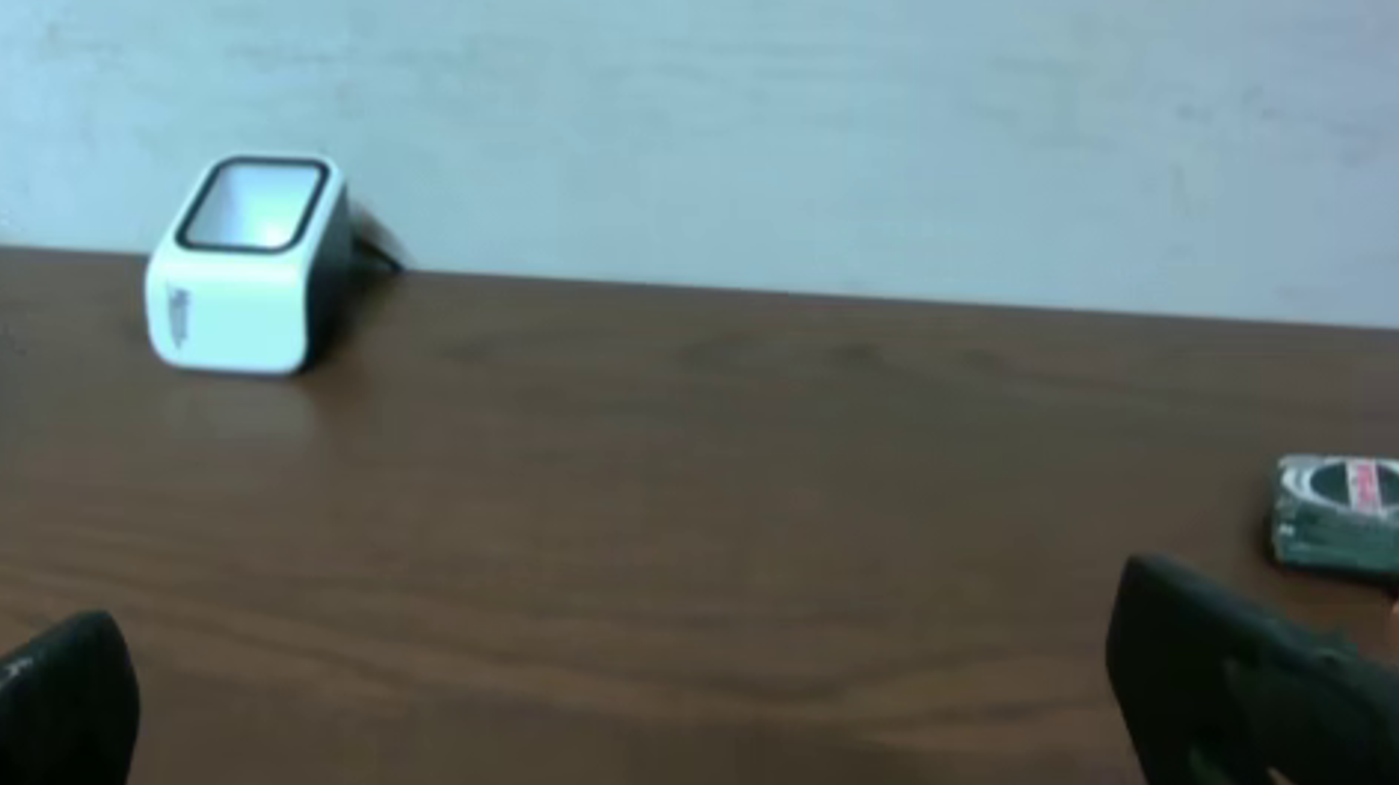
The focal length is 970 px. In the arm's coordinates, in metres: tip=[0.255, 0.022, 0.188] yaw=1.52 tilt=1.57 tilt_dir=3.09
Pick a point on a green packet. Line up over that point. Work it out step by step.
Green packet: pixel (1373, 516)
Where the gripper would land: below the image
Offset right in the image ≈ 0.310 m
Offset up in the image ≈ 0.238 m
Image right, in the arm's axes = (cos(yaw), sin(yaw)) = (cos(1.52), sin(1.52)) = (0.051, 0.999)
Image up, in the arm's axes = (-sin(yaw), cos(yaw)) = (-0.999, 0.051)
Move = offset right · image right + offset up · image up = 0.310 · (0.051, 0.999) + 0.238 · (-0.999, 0.051) = (-0.222, 0.322) m
Goal = tip + move = (0.255, 0.022) + (-0.222, 0.322) = (0.033, 0.344) m
Length of the move = √((-0.222)² + 0.322²) = 0.391 m
Lined up already (within 0.02 m)? 0.391 ≥ 0.02, so no
